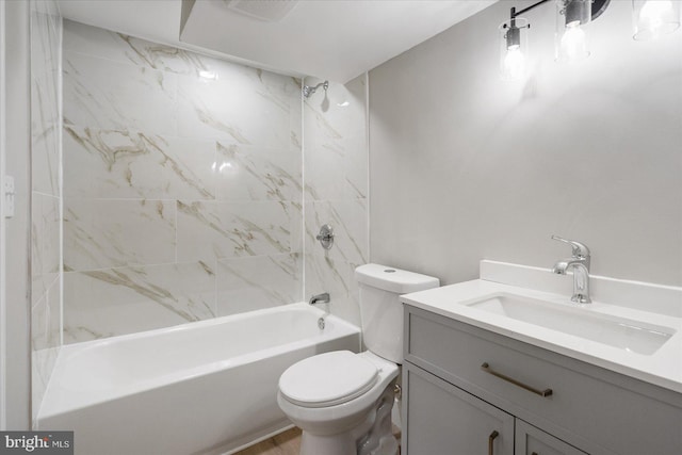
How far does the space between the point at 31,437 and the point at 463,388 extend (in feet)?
4.51

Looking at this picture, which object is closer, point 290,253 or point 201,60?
point 201,60

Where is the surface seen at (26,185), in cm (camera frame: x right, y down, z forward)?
(-100, -13, 105)

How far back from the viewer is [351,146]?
224 centimetres

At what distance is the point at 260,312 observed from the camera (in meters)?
2.57

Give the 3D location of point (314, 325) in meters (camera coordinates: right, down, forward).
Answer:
(-0.20, 0.75, 2.53)

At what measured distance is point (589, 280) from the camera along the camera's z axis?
1.13m

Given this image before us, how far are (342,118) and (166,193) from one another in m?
1.29

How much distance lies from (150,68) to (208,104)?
1.27 ft

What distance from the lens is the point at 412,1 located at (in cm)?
138

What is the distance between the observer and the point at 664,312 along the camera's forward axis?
984 mm

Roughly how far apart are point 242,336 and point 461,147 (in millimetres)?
1965

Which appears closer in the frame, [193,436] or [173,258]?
[193,436]

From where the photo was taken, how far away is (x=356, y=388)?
1.42 meters

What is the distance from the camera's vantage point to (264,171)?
2.60 m

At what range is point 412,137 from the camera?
1.81m

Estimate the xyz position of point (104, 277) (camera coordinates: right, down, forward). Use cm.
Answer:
(-145, 31, 203)

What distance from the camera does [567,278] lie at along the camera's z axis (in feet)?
3.90

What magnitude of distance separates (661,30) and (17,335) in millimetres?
2004

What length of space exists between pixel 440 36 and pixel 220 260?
6.50 ft

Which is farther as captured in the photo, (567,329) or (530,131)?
(530,131)

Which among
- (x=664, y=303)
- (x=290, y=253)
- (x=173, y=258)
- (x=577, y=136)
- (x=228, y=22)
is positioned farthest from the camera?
(x=290, y=253)

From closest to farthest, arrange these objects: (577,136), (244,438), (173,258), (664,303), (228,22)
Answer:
(664,303) → (577,136) → (228,22) → (244,438) → (173,258)
